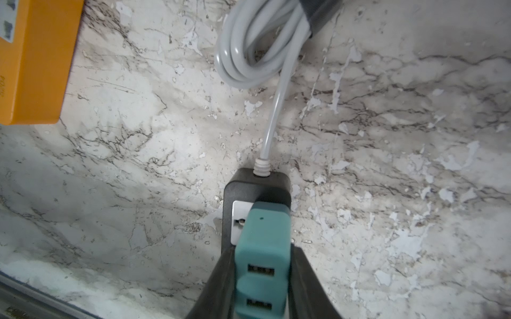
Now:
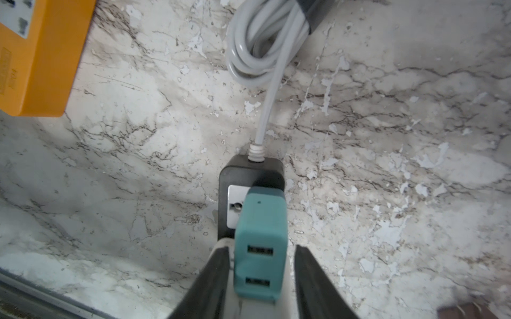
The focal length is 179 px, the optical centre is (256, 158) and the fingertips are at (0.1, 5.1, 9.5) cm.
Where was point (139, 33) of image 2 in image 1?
[130, 31]
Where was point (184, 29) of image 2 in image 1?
[177, 25]
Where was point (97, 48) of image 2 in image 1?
[88, 50]
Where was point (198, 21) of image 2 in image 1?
[192, 15]
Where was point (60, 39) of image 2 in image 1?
[48, 42]
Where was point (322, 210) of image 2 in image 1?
[333, 217]
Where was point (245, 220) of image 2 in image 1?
[246, 237]
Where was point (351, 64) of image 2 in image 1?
[363, 55]
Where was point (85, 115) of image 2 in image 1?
[80, 121]
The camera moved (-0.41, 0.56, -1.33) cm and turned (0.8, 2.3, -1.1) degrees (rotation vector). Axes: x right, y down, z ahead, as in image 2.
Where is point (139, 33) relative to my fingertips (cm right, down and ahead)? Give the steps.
Same point in image 1: (130, 31)
Lens distortion: small
With the camera's turn undone = (130, 31) rotated by (-0.8, -2.3, 1.1) degrees = (123, 29)
Parallax in x = 123 - 139 = -16 px
Pixels from centre = 123 - 256 = -133 px
Depth = (focal length * move right - pixels from centre * move ahead) / parallax = (179 * (-0.41) - (-133) * (-1.33)) / (-16) = (-73.39 - 176.89) / (-16) = -250.28 / (-16) = 15.6 cm
Right of the camera: about -10.3 cm
Down from the camera: about -10.2 cm
Offset = (right, down, depth) - fingertips = (-10.3, -10.2, 15.6) - (0.1, 5.1, 9.5) = (-10.4, -15.3, 6.1) cm
Between the fingers? no
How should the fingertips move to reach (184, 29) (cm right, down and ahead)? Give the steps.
Same point in image 1: (177, 25)
Lens distortion: small
With the camera's turn undone = (177, 25) rotated by (-0.8, -2.3, 1.1) degrees = (172, 25)
Parallax in x = 172 - 184 = -12 px
Pixels from centre = 172 - 256 = -84 px
Depth = (focal length * move right - pixels from centre * move ahead) / parallax = (179 * (-0.41) - (-84) * (-1.33)) / (-12) = (-73.39 - 111.72) / (-12) = -185.11 / (-12) = 15.4 cm
Right of the camera: about -6.3 cm
Down from the camera: about -10.4 cm
Offset = (right, down, depth) - fingertips = (-6.3, -10.4, 15.4) - (0.1, 5.1, 9.5) = (-6.4, -15.5, 5.9) cm
Between the fingers? no
